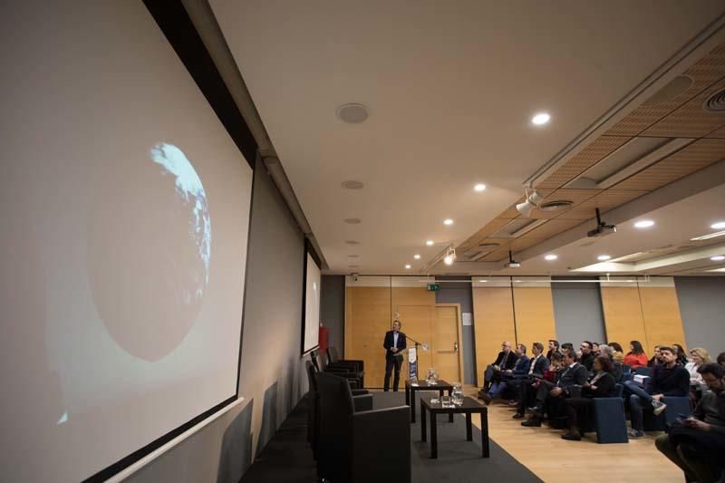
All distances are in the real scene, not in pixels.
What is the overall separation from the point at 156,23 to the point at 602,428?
20.6ft

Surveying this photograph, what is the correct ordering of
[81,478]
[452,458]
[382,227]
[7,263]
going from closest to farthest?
[7,263]
[81,478]
[452,458]
[382,227]

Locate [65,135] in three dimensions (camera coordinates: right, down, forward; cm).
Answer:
(-90, -32, 111)

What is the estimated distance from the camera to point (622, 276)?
33.9ft

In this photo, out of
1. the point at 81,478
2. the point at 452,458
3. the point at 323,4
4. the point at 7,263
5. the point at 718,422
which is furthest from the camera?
the point at 452,458

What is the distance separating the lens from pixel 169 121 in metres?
1.68

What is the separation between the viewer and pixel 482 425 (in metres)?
4.18

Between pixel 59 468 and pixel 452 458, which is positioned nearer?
pixel 59 468

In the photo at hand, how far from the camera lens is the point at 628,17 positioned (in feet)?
5.88

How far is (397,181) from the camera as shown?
3.78m

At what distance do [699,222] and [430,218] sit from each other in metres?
3.78

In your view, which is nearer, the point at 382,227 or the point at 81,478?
the point at 81,478

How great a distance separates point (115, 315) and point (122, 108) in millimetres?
759

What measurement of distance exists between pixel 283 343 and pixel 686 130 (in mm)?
4908

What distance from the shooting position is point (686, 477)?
11.0 feet

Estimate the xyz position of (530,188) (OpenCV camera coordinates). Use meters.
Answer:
(1.72, -0.55, 3.78)

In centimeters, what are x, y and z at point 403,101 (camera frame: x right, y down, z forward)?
(28, -94, 246)

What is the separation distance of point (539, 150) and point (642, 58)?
3.53ft

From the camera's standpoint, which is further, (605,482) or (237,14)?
(605,482)

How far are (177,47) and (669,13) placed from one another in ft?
7.82

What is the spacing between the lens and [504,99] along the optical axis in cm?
243

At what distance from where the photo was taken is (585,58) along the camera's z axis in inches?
81.1

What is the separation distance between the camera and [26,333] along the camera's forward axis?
3.24 feet
